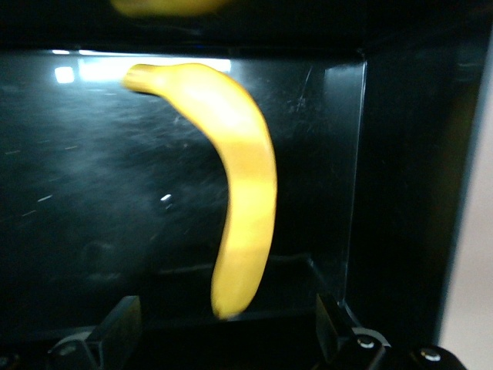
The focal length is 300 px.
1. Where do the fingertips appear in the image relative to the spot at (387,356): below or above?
The fingertips appear above the spot at (387,356) in the image.
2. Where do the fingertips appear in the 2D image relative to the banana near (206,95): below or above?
The fingertips appear below the banana near (206,95) in the 2D image.
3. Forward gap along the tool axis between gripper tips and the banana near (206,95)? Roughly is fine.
3 cm.
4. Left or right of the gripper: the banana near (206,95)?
Left, that's it.
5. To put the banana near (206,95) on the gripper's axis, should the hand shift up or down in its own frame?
It's up.
